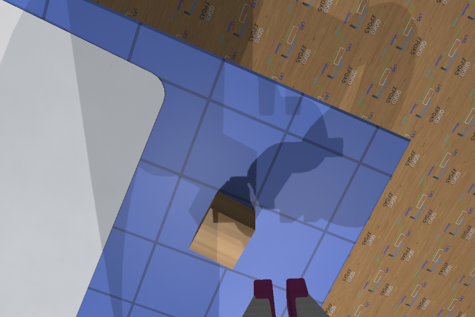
Left or right: where is the block relative to the jaws? Tell me briefly.
Answer: The block lies to the gripper's left.
how far to strafe and how far to raise or lower to aim at pixel (68, 53)
Give it in centimeters. Use a full sentence.
Answer: The sideways and vertical offset from the gripper's axis to pixel (68, 53) is 12.5 cm left and 11.9 cm up.
wrist view, how much up or down to line the jaws with the block, in centimeters? Use a full sentence.
Answer: According to the wrist camera, the block sits relative to the claw's center line at 1.6 cm up.
Give the horizontal offset in the image from the fingertips to pixel (32, 62). Give it in centimeters. Use a full sentence.
Answer: The side-to-side move that centers the gripper on pixel (32, 62) is 14.7 cm left.
What translation, sideways and vertical only, points the jaws at pixel (47, 81), in centimeters? Use a full sentence.
Answer: Pointing the fingers straight at pixel (47, 81) calls for a shift of 14.0 cm left and 10.2 cm up.
